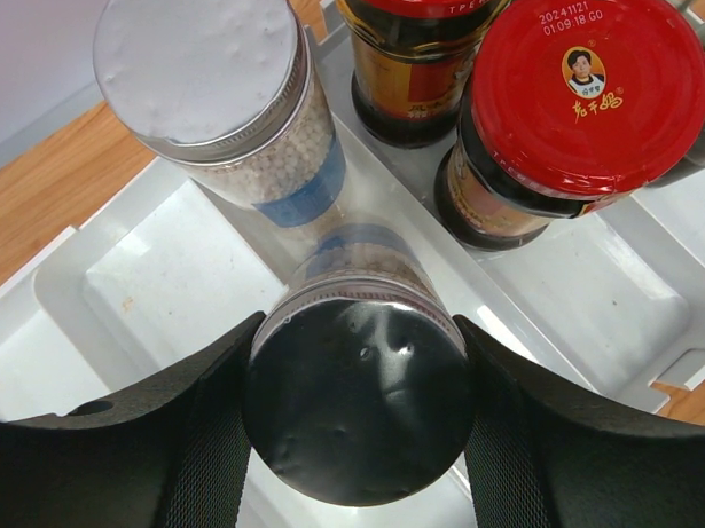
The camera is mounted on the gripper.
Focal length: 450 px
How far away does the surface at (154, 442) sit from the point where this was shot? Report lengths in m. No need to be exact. 0.07
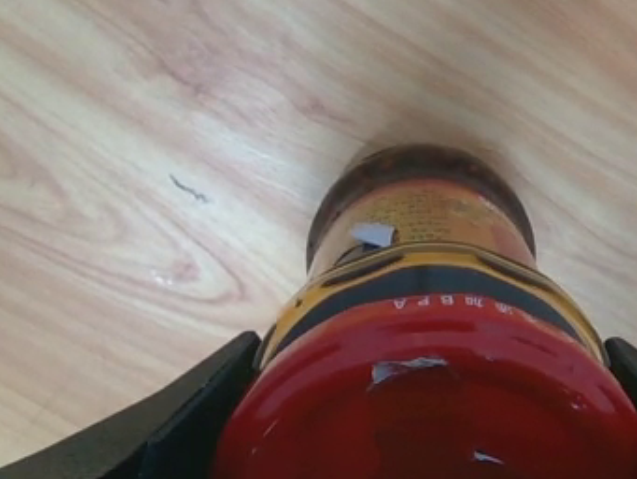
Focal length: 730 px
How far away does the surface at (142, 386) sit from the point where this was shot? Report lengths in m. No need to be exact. 0.26
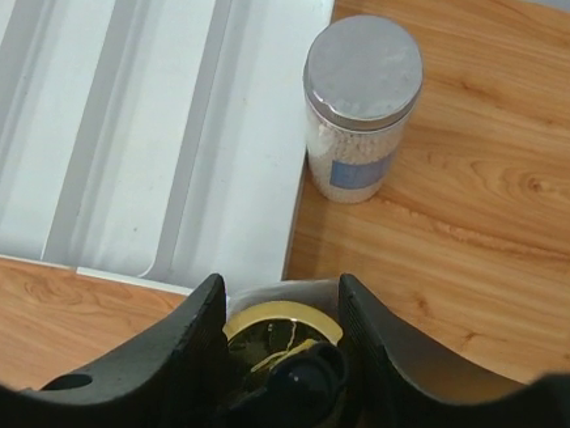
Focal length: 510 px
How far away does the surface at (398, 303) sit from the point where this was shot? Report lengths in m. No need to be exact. 0.36
